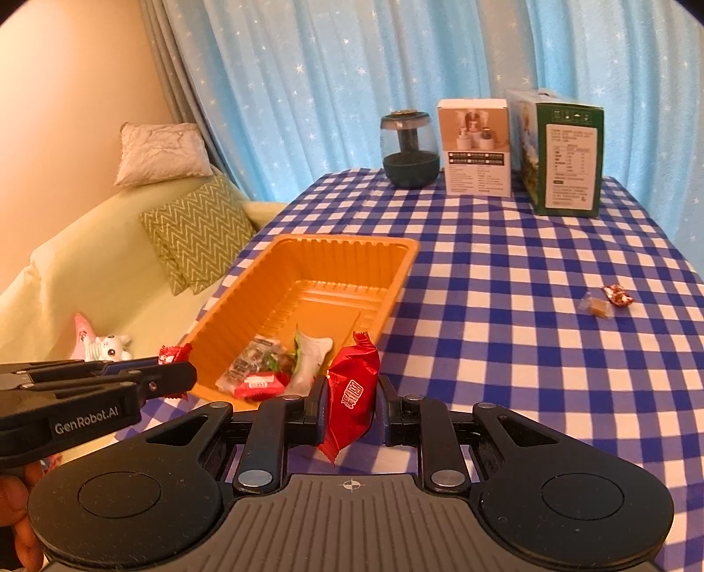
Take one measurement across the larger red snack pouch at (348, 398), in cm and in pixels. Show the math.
True size ≈ 5.1 cm
Opposite edges: (343, 447), (357, 332)
Apparent size = √((357 - 343)² + (447 - 332)²) = 116 px
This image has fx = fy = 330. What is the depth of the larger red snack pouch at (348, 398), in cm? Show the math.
Distance = focal length · true size / apparent size = 330 · 5.1 / 116 = 14.5 cm
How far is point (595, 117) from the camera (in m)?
0.35
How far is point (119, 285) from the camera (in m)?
1.10
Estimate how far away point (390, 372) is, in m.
0.34
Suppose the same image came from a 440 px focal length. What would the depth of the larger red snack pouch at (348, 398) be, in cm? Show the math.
Distance = focal length · true size / apparent size = 440 · 5.1 / 116 = 19.3 cm
